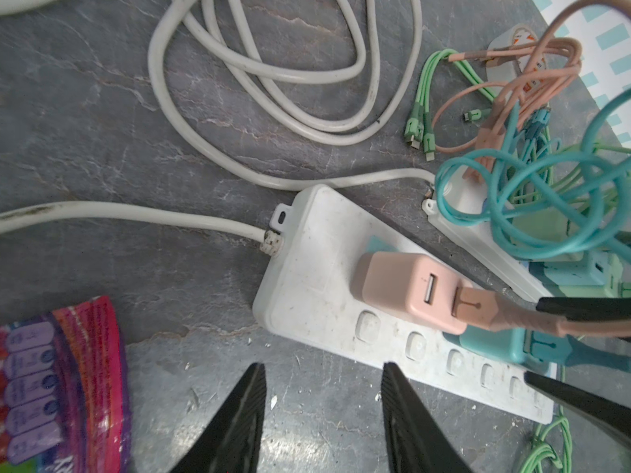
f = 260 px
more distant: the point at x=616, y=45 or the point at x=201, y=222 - The point at x=616, y=45.
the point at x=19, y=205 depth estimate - 110 mm.
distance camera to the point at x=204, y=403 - 139 mm.
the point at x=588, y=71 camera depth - 439 mm.
